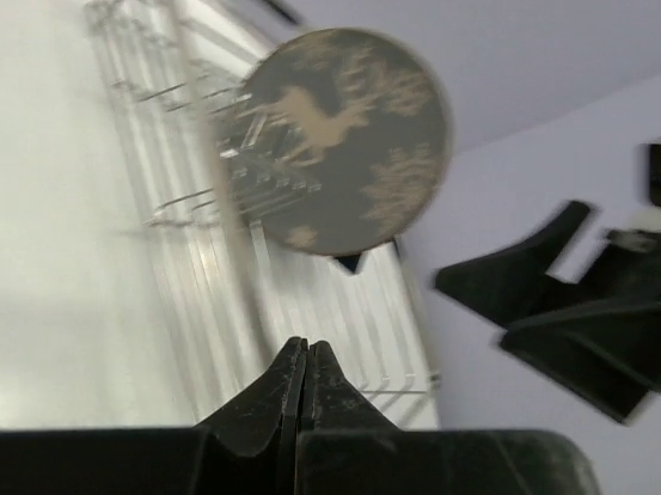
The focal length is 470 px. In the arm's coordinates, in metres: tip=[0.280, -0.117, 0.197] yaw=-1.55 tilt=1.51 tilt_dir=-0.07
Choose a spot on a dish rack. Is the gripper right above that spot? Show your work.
Dish rack: pixel (218, 307)
Spot straight below the gripper: (3, 435)
Gap right in the image ~ 0.129 m
Gap up in the image ~ 0.140 m
Image right, in the arm's axes = (cos(yaw), sin(yaw)) = (cos(-1.55), sin(-1.55)) = (0.021, -1.000)
Image up, in the arm's axes = (-sin(yaw), cos(yaw)) = (1.000, 0.021)
Move = gap right * image right + gap up * image up = 0.129 * (0.021, -1.000) + 0.140 * (1.000, 0.021) = (0.143, -0.126) m
Goal = tip + move = (0.280, -0.117) + (0.143, -0.126) = (0.423, -0.243) m
Distance to move = sqrt(0.143**2 + (-0.126)**2) = 0.191 m
Lined up (within 0.02 m)? 0.191 >= 0.02, so no
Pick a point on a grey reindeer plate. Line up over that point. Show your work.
Grey reindeer plate: pixel (357, 110)
Spot straight below the gripper: (3, 435)
Gap right in the image ~ 0.137 m
Gap up in the image ~ 0.314 m
Image right, in the arm's axes = (cos(yaw), sin(yaw)) = (cos(-1.55), sin(-1.55)) = (0.021, -1.000)
Image up, in the arm's axes = (-sin(yaw), cos(yaw)) = (1.000, 0.021)
Move = gap right * image right + gap up * image up = 0.137 * (0.021, -1.000) + 0.314 * (1.000, 0.021) = (0.317, -0.130) m
Goal = tip + move = (0.280, -0.117) + (0.317, -0.130) = (0.597, -0.247) m
Distance to move = sqrt(0.317**2 + (-0.130)**2) = 0.343 m
Lined up already (within 0.02 m)? 0.343 >= 0.02, so no
